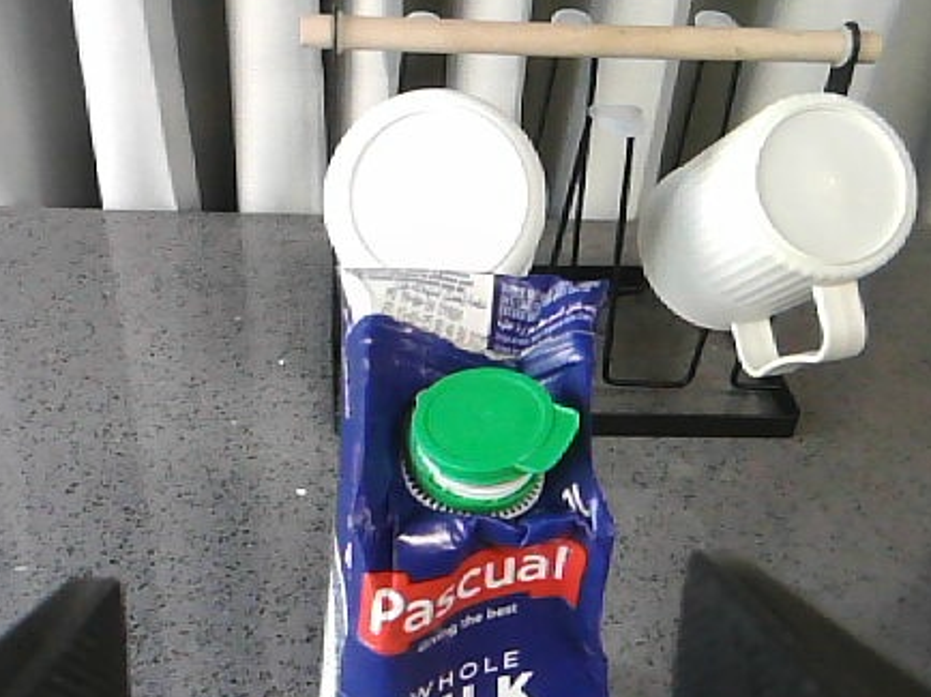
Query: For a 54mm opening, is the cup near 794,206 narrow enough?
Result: no
